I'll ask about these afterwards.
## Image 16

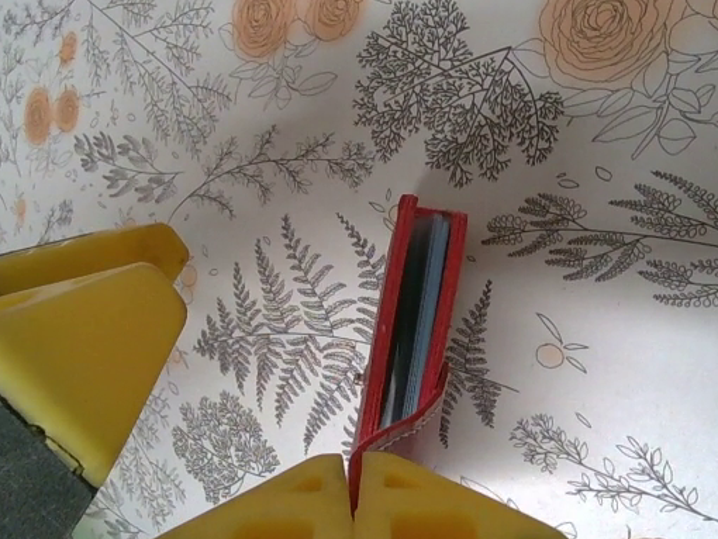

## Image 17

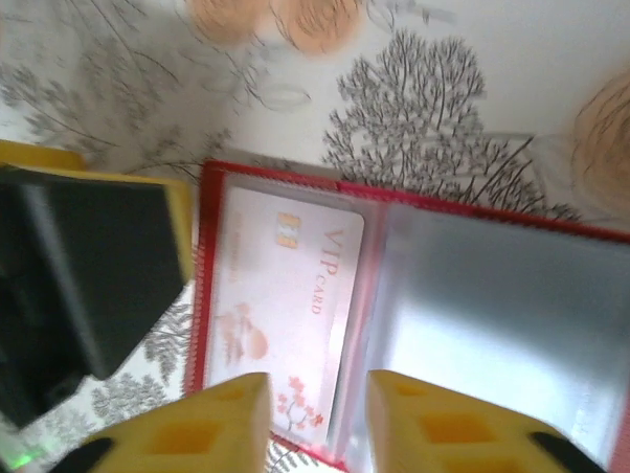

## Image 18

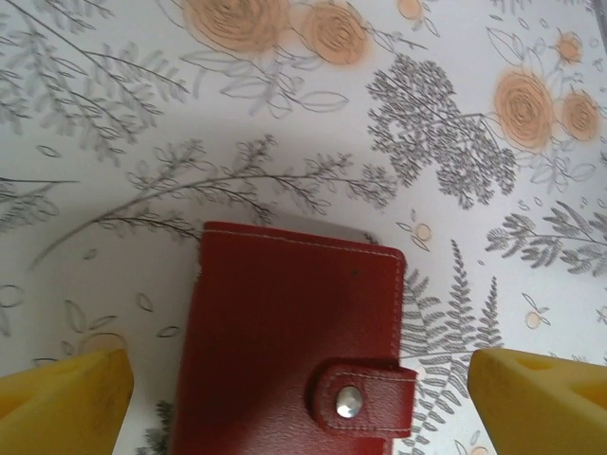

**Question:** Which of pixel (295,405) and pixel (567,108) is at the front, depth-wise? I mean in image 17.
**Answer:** Pixel (567,108) is nearer the lens.

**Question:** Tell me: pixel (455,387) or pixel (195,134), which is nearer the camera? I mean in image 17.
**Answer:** Pixel (455,387) is nearer.

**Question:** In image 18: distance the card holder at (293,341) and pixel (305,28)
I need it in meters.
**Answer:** Roughly 0.120 m in a straight line.

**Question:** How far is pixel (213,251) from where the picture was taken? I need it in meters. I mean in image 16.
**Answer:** That's 0.267 m.

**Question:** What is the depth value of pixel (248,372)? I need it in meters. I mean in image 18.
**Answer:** I'd say 0.110 m.

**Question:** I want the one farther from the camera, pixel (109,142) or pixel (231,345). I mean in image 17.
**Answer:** My answer is pixel (109,142).

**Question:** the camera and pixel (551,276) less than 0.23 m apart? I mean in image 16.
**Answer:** Yes.

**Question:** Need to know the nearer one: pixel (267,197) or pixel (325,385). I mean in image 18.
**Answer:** The closer one is pixel (325,385).

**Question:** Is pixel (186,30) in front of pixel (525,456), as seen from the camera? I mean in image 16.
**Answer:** No.

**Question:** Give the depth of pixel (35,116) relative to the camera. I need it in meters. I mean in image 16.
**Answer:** Estimated at 0.371 m.

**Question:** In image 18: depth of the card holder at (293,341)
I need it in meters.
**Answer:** 0.116 m or so.

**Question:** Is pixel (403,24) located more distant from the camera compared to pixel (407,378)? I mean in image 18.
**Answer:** Yes.

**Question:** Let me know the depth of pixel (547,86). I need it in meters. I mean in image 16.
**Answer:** Approximately 0.175 m.

